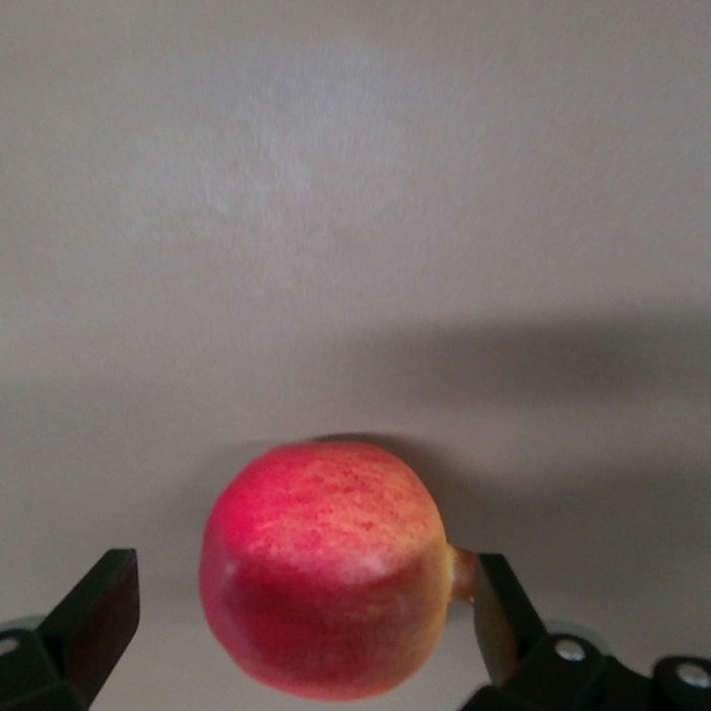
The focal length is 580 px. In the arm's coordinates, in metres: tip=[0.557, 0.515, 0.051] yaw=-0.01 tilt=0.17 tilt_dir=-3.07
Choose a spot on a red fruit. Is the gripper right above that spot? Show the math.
Red fruit: at (323, 571)
Going straight down, the gripper lands at: (311, 566)
Gap right in the image ≈ 0.005 m
Gap up in the image ≈ 0.003 m
Image right, in the arm's axes = (cos(yaw), sin(yaw)) = (cos(-0.01), sin(-0.01)) = (1.000, -0.010)
Image up, in the arm's axes = (-sin(yaw), cos(yaw)) = (0.010, 1.000)
Move = gap right * image right + gap up * image up = 0.005 * (1.000, -0.010) + 0.003 * (0.010, 1.000) = (0.005, 0.003) m
New position = tip + move = (0.557, 0.515) + (0.005, 0.003) = (0.562, 0.518) m
Distance to move = sqrt(0.005^2 + 0.003^2) = 0.006 m
Lined up (within 0.02 m)? 0.006 < 0.02, so yes
